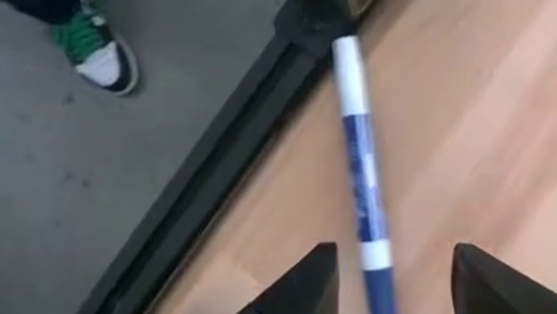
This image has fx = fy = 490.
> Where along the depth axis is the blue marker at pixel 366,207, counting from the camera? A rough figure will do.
19 centimetres
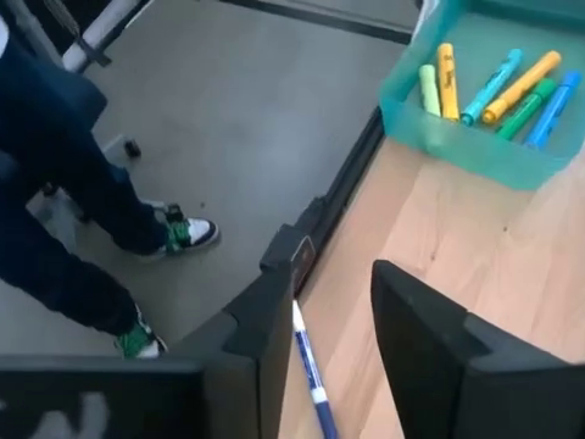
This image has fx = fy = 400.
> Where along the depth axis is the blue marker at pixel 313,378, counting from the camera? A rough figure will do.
33 centimetres
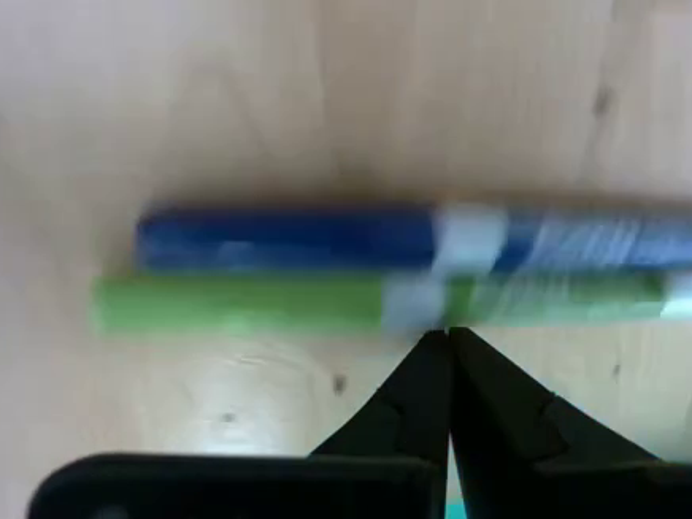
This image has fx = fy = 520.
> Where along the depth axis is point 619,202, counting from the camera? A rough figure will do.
10 centimetres
